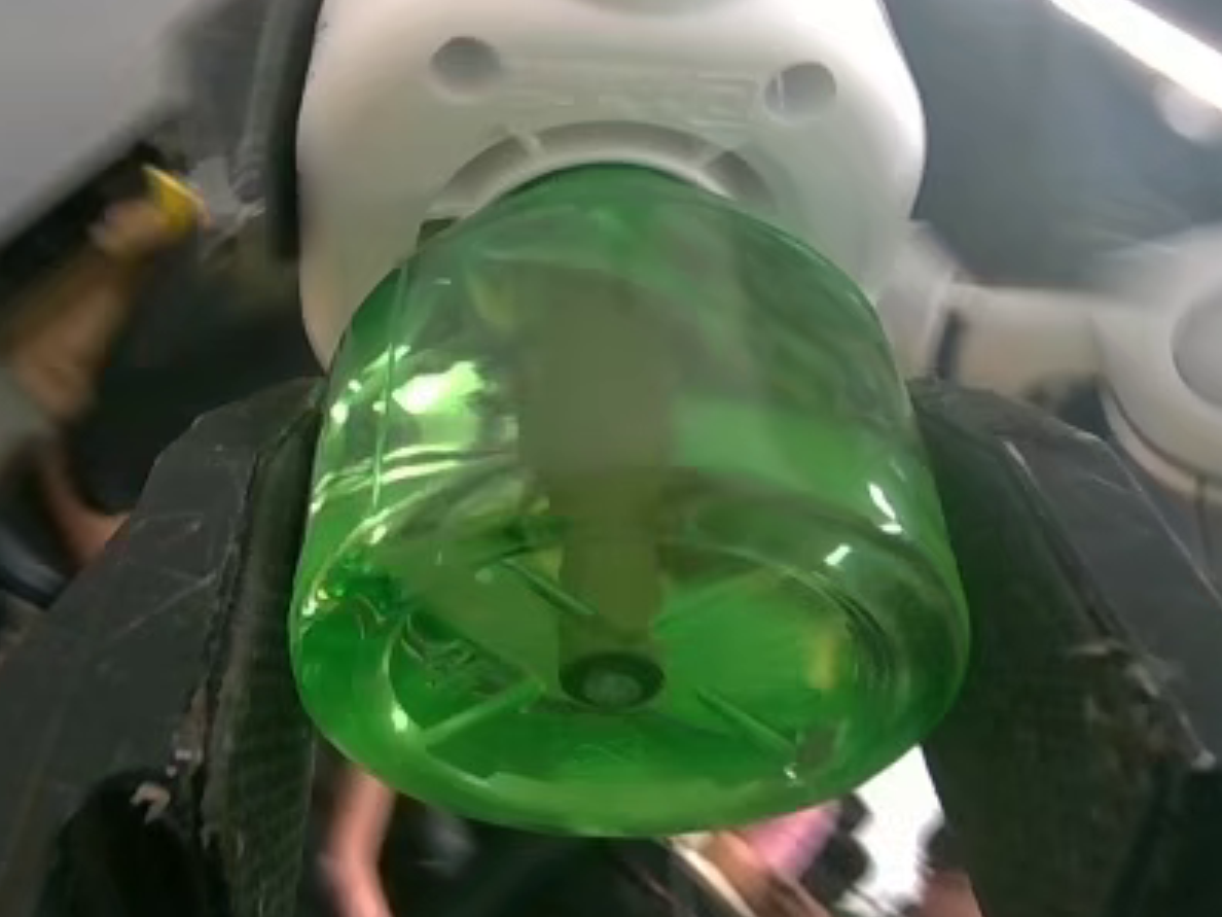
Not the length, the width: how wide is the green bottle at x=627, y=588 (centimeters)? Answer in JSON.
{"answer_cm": 3.9}

